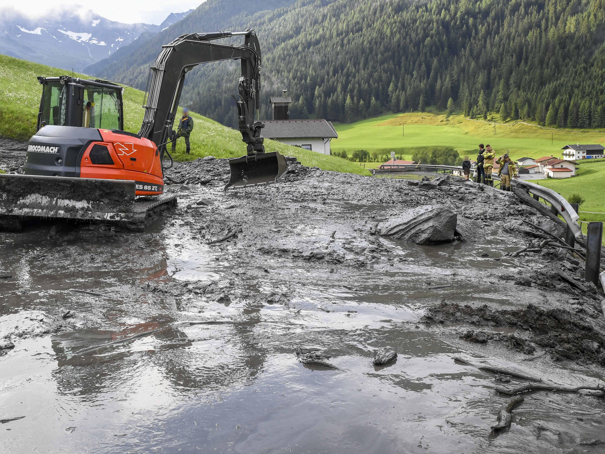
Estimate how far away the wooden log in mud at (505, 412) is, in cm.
400.8
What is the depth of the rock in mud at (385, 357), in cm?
503.9
